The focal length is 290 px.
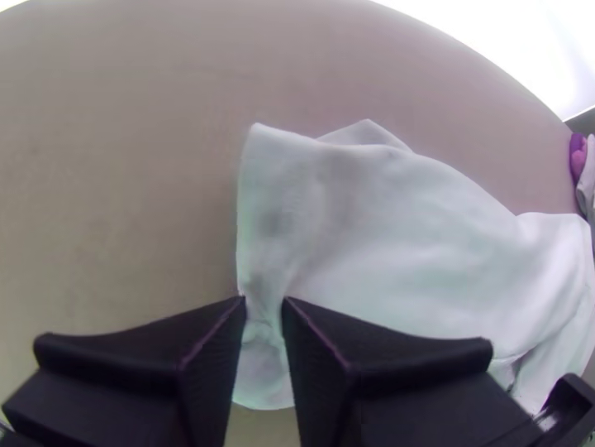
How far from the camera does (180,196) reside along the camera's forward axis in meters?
0.14

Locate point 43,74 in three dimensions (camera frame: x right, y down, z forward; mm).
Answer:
(-176, -111, 120)

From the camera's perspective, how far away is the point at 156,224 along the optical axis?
0.14 metres

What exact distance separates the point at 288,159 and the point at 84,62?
0.16 metres

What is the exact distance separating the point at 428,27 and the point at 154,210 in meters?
0.35

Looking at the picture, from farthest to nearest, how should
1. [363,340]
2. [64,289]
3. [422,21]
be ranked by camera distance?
1. [422,21]
2. [64,289]
3. [363,340]

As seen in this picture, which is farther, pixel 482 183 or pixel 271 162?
pixel 482 183

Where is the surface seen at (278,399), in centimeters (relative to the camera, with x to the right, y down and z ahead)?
(-0.7, 9.2, 12.9)

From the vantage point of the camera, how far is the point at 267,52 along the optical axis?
0.573 feet

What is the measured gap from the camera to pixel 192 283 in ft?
0.45

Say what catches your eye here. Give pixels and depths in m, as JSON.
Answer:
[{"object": "shirt", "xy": [397, 241], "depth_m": 0.156}]

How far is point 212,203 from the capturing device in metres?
0.15

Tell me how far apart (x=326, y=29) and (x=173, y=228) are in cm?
19.8

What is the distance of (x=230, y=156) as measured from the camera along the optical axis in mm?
154

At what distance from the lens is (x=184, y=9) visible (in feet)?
0.53

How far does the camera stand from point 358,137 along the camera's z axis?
0.18 metres

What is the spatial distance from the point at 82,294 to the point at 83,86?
132 mm
